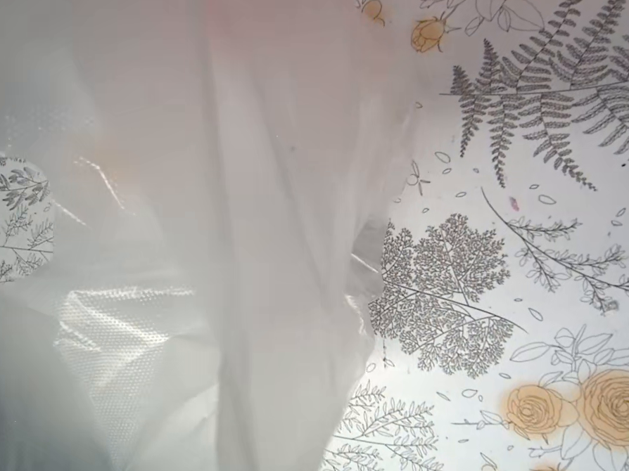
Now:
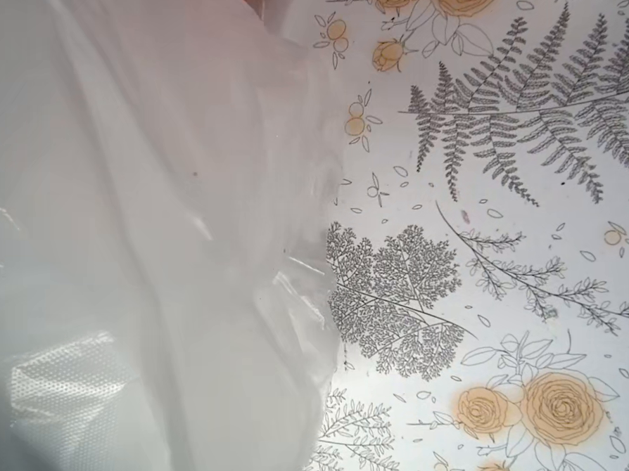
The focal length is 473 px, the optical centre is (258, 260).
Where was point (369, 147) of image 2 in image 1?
[408, 133]
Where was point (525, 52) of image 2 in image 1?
[580, 24]
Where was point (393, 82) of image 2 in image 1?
[433, 63]
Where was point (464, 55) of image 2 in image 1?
[512, 30]
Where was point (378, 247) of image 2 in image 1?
[418, 237]
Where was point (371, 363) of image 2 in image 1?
[412, 359]
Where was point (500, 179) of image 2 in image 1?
[553, 162]
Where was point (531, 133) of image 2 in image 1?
[587, 111]
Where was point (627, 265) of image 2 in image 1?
out of view
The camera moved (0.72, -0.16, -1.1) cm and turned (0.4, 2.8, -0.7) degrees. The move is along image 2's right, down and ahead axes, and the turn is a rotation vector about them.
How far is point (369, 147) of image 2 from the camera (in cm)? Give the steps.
Match in image 1: (408, 133)
Lens distortion: small, but non-square pixels can throw off triangulation
Depth ≈ 30.8 cm
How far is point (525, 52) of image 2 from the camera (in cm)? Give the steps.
Match in image 1: (580, 24)
Lens distortion: small, but non-square pixels can throw off triangulation
Depth ≈ 27.0 cm
